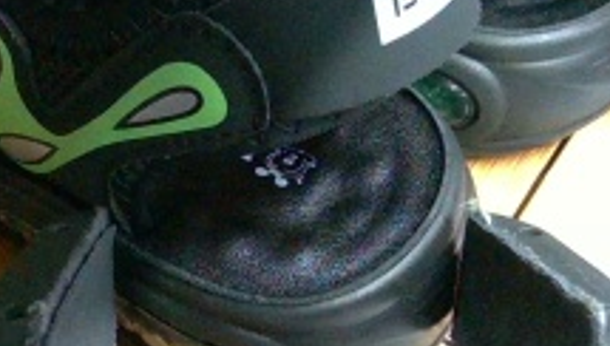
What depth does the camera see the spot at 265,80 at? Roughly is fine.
3 inches
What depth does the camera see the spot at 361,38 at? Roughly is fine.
3 inches
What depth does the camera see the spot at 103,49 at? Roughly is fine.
3 inches
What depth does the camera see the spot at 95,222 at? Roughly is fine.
4 inches
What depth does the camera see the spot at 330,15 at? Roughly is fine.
3 inches
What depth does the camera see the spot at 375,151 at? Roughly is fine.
4 inches
